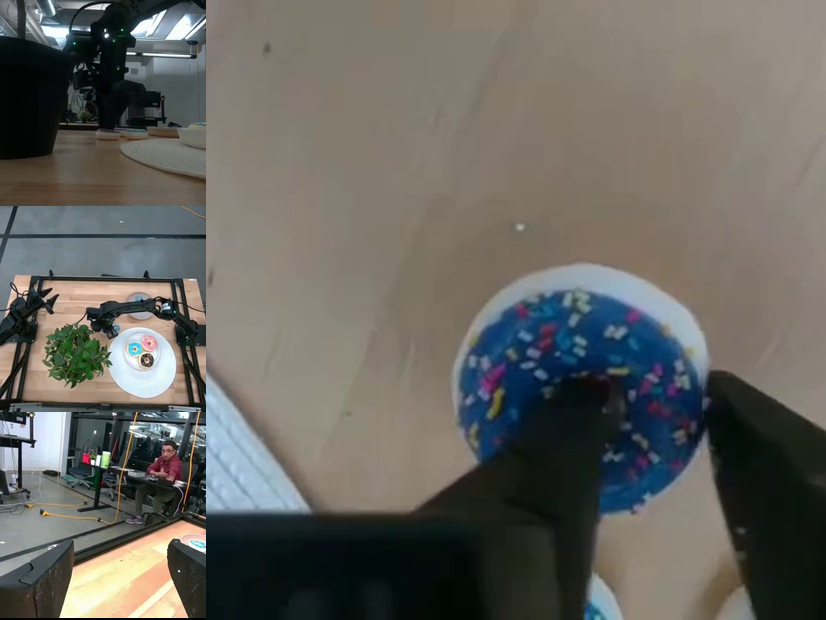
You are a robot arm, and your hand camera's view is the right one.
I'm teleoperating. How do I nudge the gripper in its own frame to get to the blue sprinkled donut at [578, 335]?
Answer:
1.2 centimetres left; 2.0 centimetres up; 1.1 centimetres back.
